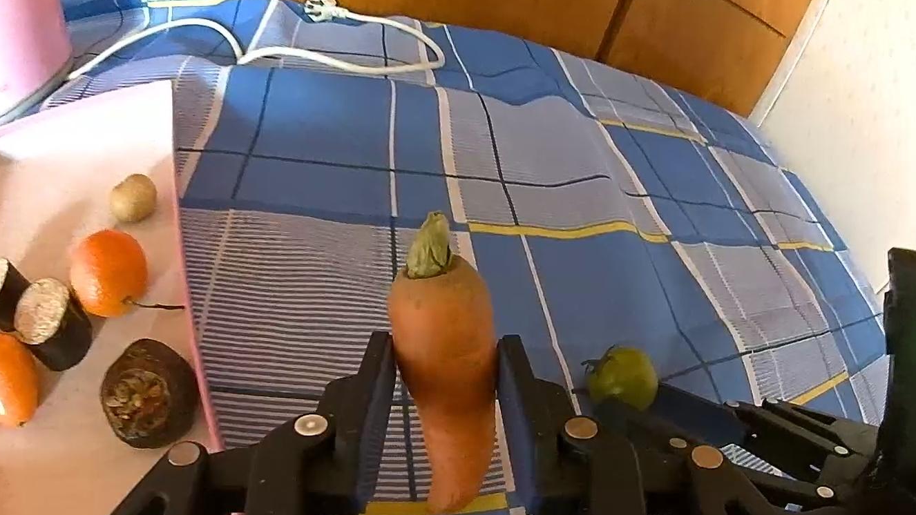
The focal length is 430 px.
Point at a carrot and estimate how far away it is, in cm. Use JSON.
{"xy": [441, 311], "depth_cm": 10.9}
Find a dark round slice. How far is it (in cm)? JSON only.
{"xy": [149, 389], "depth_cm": 12.0}
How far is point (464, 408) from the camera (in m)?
0.109
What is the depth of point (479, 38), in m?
0.442
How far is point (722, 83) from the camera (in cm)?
57.6
